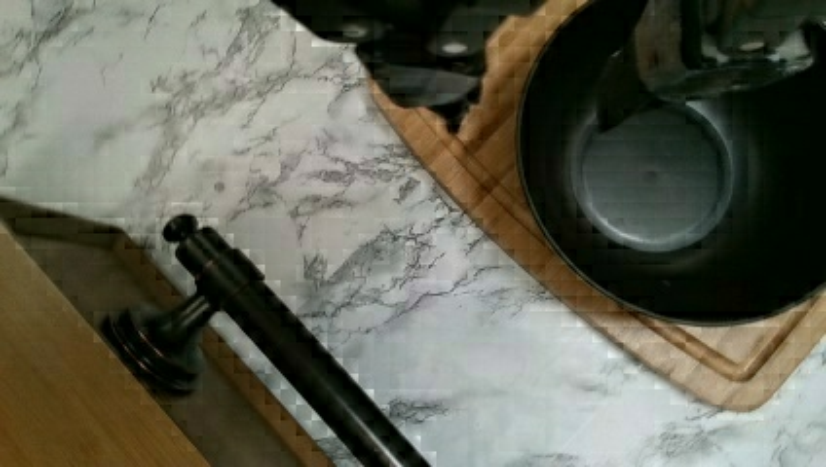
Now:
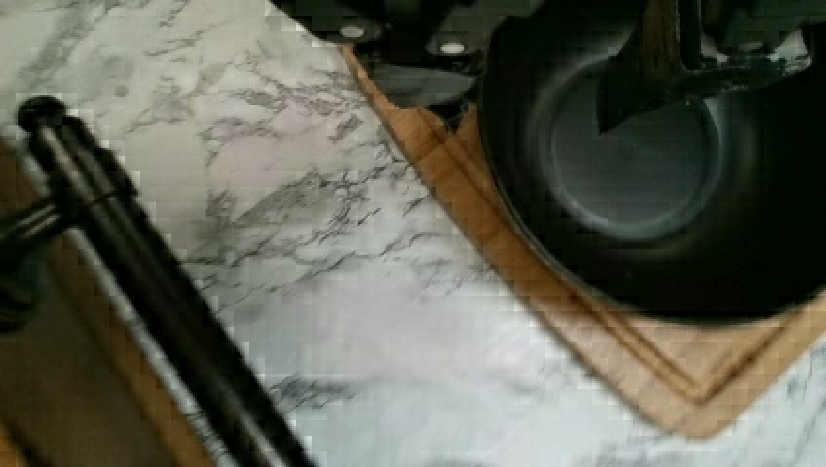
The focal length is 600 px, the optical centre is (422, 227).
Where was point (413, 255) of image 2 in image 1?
[479, 288]
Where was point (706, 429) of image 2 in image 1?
[752, 400]
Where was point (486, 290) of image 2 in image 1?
[544, 309]
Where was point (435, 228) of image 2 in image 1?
[493, 262]
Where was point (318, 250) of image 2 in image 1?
[399, 293]
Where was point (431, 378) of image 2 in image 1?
[509, 388]
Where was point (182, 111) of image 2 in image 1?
[271, 196]
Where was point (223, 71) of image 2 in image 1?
[299, 158]
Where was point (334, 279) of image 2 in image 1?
[416, 316]
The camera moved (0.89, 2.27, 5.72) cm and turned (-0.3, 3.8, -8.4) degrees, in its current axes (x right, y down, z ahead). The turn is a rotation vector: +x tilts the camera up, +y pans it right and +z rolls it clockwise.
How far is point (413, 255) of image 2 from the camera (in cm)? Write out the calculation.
Match in image 1: (479, 288)
Lens distortion: small
With the camera's turn undone = (479, 288) rotated by (0.3, -3.8, 8.4) degrees = (430, 289)
Shift in y = 289 - 255 = 34 px
Pixels from centre = 289 - 227 = 62 px
Depth = (focal length * move down - pixels from centre * move ahead) / shift = (600 * 2.27 - 62 * 5.72) / 34 = (1362 - 354.64) / 34 = 1007.36 / 34 = 29.6 cm
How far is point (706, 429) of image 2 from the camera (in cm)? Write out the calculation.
Match in image 1: (752, 400)
Lens distortion: small
With the camera's turn undone = (752, 400) rotated by (0.3, -3.8, 8.4) degrees = (674, 433)
Shift in x = 674 - 706 = -32 px
Pixels from centre = 674 - 422 = 252 px
Depth = (focal length * move right - pixels from centre * move ahead) / shift = (600 * 0.89 - 252 * 5.72) / (-32) = (534 - 1441.44) / (-32) = -907.44 / (-32) = 28.4 cm
